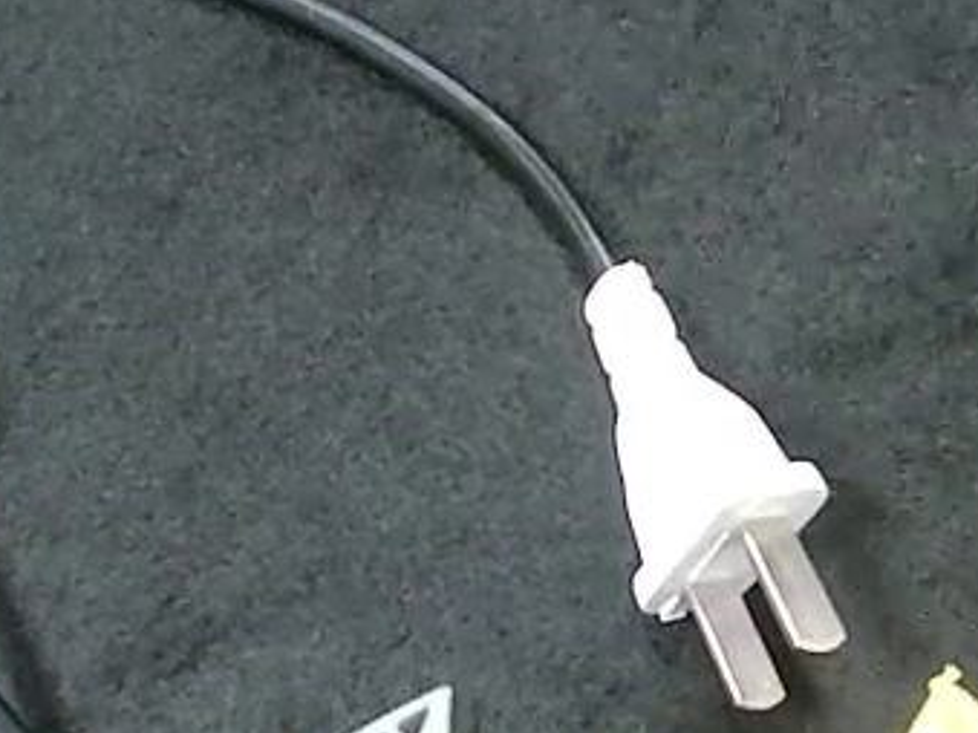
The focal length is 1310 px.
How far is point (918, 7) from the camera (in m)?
0.163
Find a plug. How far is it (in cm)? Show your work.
Position in the image: (716, 497)
Edges: (628, 497), (810, 466)
Size in the image = sqrt((810 - 628)^2 + (497 - 466)^2) = 185 px
Actual size: about 2.1 cm
Depth = focal length * actual size / size in the image = 1310 * 2.1 / 185 = 14.9 cm
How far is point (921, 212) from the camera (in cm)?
15.6
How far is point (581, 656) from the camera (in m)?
0.154
